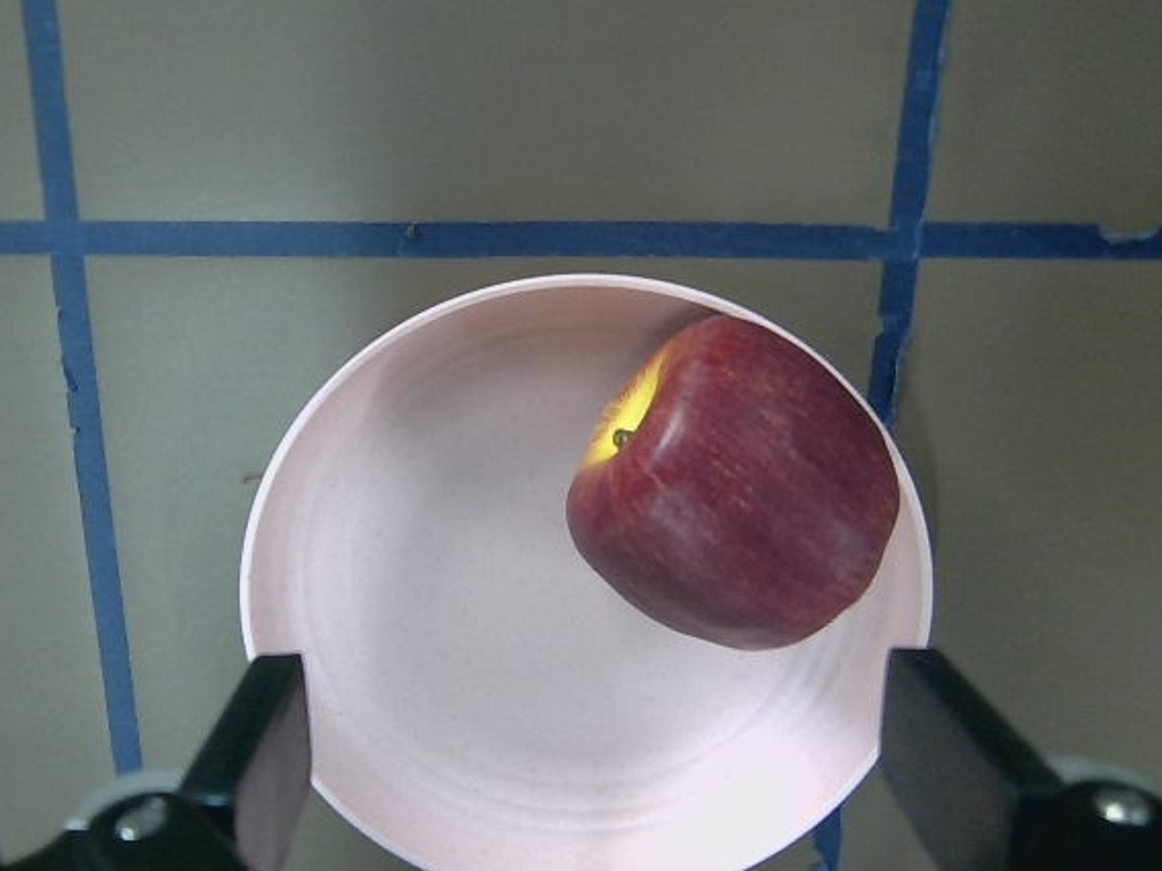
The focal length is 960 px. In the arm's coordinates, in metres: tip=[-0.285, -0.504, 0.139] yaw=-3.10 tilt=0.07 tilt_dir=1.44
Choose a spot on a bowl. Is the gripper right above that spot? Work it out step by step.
Bowl: pixel (535, 742)
Going straight down, the gripper lands at: (580, 516)
Gap right in the image ≈ -0.014 m
Gap up in the image ≈ -0.097 m
Image right, in the arm's axes = (cos(yaw), sin(yaw)) = (cos(-3.10), sin(-3.10)) = (-0.999, -0.042)
Image up, in the arm's axes = (-sin(yaw), cos(yaw)) = (0.042, -0.999)
Move = gap right * image right + gap up * image up = -0.014 * (-0.999, -0.042) + (-0.097) * (0.042, -0.999) = (0.010, 0.097) m
Target = tip + move = (-0.285, -0.504) + (0.010, 0.097) = (-0.275, -0.407) m
Distance to move = sqrt(0.010^2 + 0.097^2) = 0.098 m
Lined up (within 0.02 m)? 0.098 >= 0.02, so no
